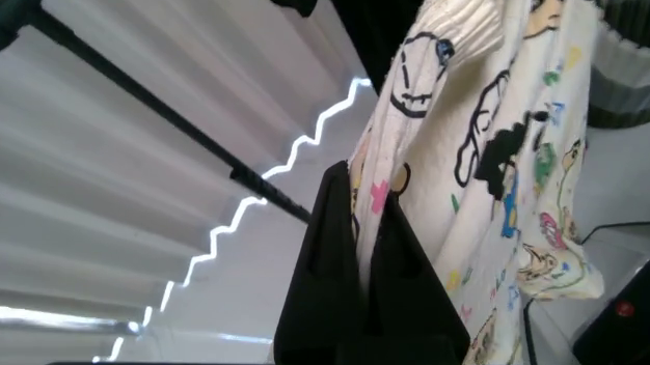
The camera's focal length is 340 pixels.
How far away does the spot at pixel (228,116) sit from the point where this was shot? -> 125.1 centimeters.
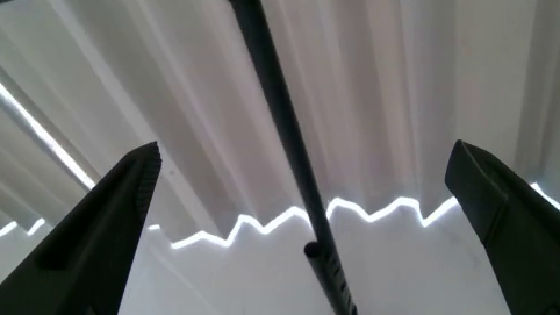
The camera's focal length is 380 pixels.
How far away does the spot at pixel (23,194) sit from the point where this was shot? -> 149.8 centimeters.
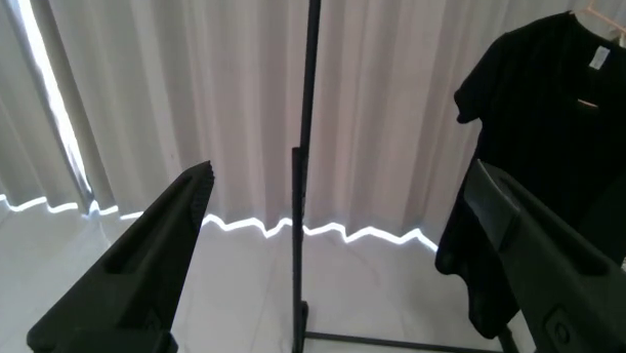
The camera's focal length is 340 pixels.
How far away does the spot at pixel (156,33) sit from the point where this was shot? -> 113.8 centimeters.
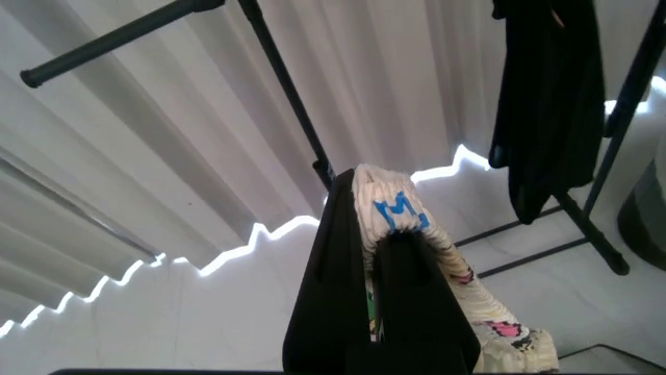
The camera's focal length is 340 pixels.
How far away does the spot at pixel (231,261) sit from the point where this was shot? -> 153.8 centimeters.
